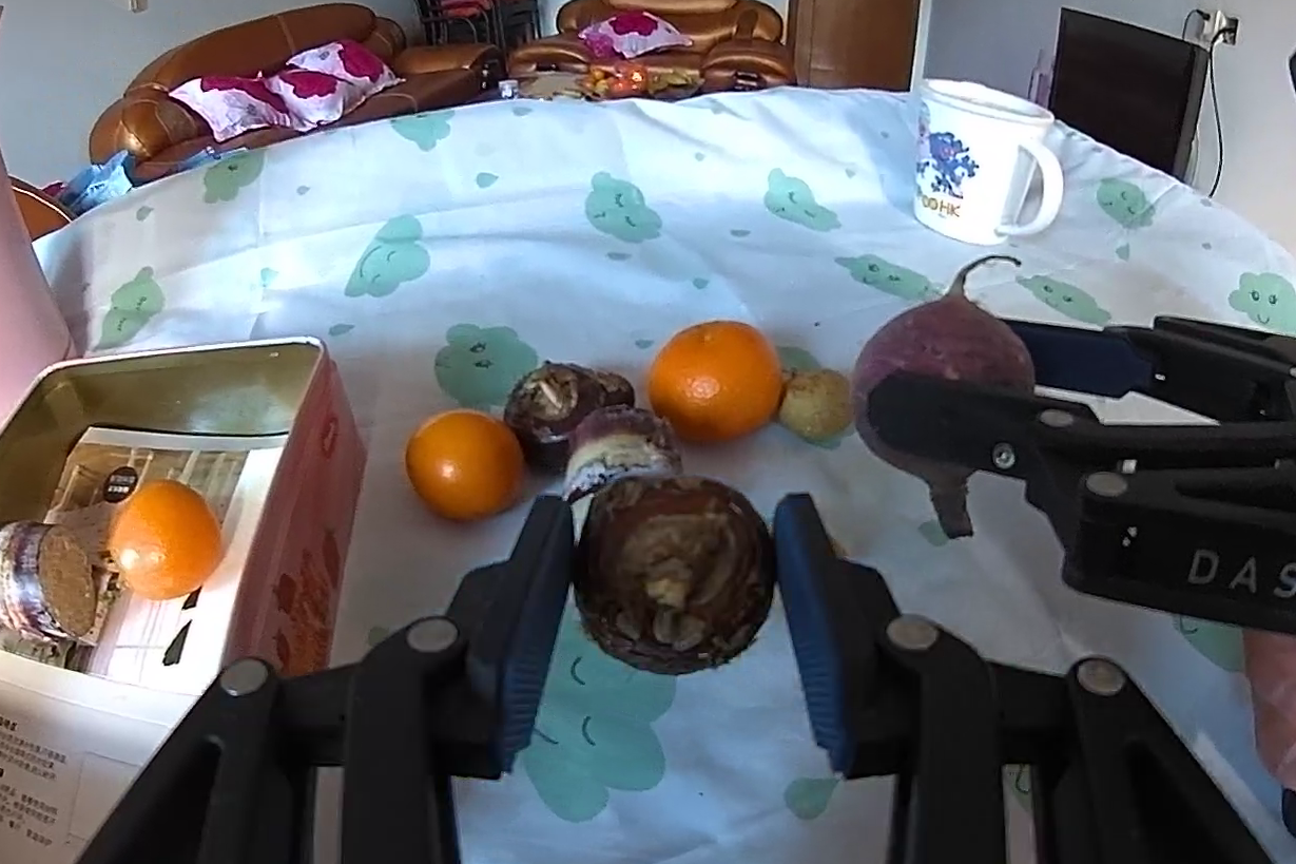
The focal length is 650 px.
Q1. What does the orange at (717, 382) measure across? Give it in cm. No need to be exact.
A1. 5 centimeters

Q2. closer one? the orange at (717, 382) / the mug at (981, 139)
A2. the orange

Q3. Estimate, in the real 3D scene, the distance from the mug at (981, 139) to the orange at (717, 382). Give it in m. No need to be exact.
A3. 0.27 meters

